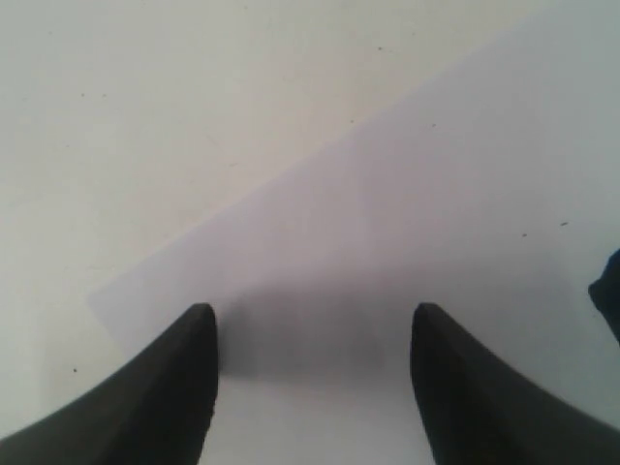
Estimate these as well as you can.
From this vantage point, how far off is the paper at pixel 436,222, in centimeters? 14cm
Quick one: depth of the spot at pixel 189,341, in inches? 4in
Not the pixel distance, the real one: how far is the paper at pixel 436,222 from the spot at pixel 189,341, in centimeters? 8cm
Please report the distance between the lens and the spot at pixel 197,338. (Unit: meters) 0.11m
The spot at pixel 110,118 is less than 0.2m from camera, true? yes
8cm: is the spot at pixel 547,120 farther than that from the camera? yes
